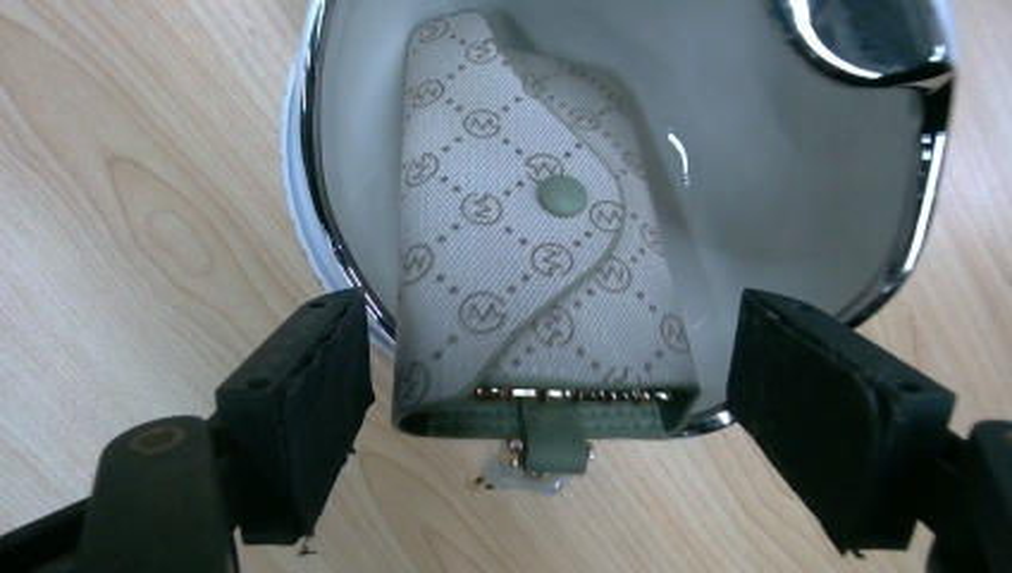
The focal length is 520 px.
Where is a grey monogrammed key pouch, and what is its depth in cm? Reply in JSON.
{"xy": [538, 316], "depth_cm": 9.9}
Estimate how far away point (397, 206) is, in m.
0.12
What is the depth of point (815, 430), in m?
0.07
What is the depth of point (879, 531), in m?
0.07
